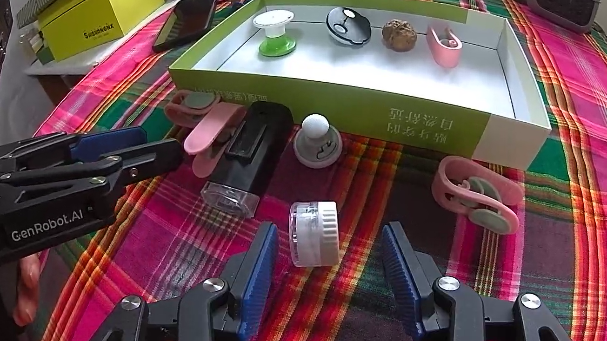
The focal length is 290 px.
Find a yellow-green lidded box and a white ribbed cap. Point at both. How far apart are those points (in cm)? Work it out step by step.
Yellow-green lidded box: at (102, 9), depth ≈ 31.2 cm
White ribbed cap: at (329, 234), depth ≈ 10.4 cm
Offset across the image ≈ 46.1 cm
Depth offset = 31.2 - 10.4 = 20.8 cm
Total distance = √(offset across the image² + depth offset²) = √(46.1² + 20.8²) = 50.6 cm
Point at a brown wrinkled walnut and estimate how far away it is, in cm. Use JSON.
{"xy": [399, 33], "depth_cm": 20.5}
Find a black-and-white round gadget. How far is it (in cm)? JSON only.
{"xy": [349, 26], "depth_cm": 22.4}
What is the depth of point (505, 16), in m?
0.284
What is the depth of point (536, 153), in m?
0.126
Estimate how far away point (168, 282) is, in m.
0.117
